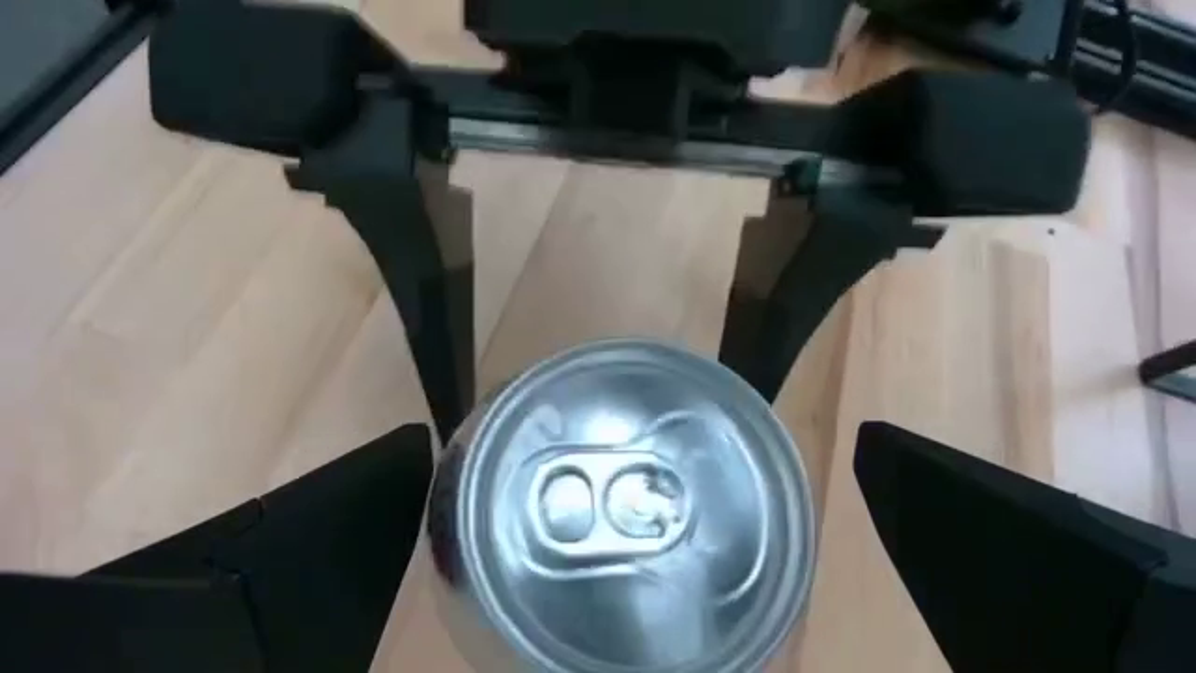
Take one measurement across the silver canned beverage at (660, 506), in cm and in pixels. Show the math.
Real span: about 5.8 cm
Edge pixels: (430, 506), (810, 506)
Span in pixels = 810 - 430 = 380 px
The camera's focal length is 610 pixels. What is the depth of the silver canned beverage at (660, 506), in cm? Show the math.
Distance = focal length * real span / span in pixels = 610 * 5.8 / 380 = 9.3 cm
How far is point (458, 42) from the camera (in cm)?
29.5
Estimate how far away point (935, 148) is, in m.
0.116
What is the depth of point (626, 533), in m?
0.087
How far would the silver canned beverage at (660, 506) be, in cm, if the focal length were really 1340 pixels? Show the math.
Distance = focal length * real span / span in pixels = 1340 * 5.8 / 380 = 20.5 cm
